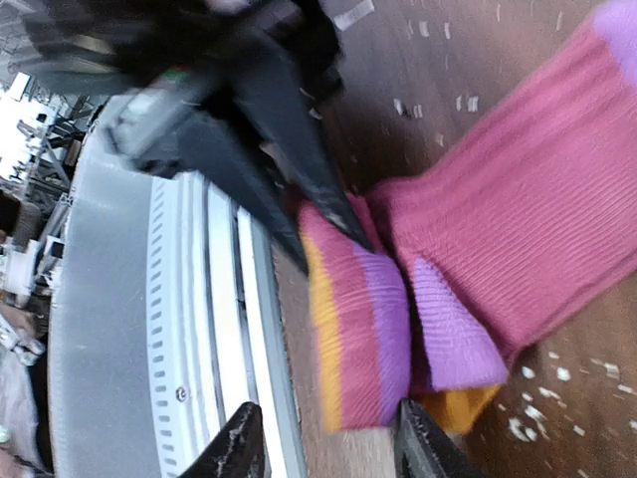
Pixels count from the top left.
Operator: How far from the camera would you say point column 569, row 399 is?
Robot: 86 millimeters.
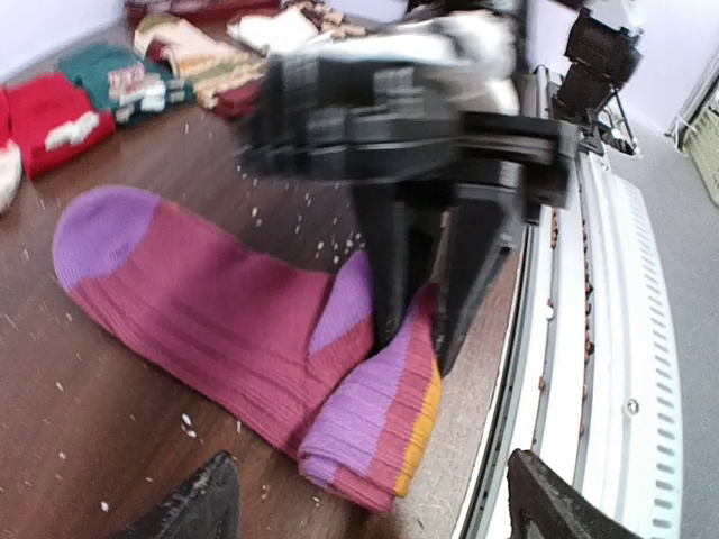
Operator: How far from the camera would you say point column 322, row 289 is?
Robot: 183 millimeters.
